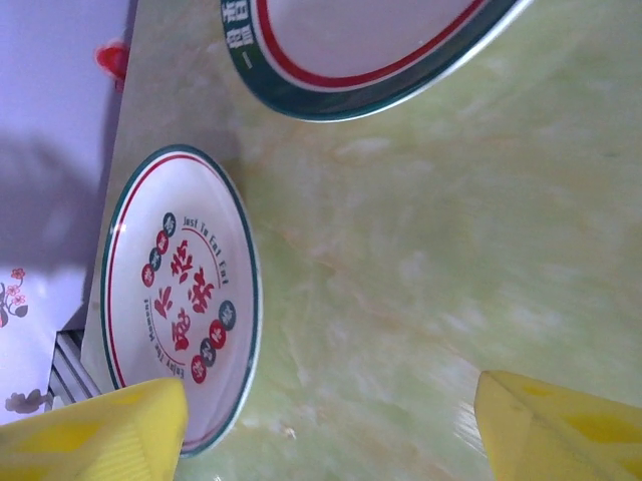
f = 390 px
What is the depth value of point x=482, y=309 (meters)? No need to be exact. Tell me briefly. Maybe 0.15 metres.
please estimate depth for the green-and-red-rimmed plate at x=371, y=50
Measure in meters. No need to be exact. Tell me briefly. 0.17 metres from the camera.
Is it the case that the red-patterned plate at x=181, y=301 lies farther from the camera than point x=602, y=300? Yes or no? Yes.
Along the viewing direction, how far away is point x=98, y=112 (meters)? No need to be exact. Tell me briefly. It's 0.43 metres away.
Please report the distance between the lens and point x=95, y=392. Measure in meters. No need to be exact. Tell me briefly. Somewhere near 0.38 metres.
